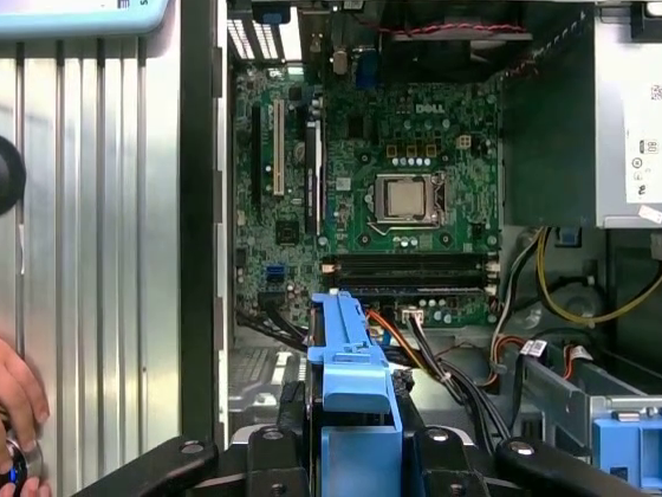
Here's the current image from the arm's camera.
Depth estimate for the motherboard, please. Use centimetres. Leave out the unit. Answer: 42.9
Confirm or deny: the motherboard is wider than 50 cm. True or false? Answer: False
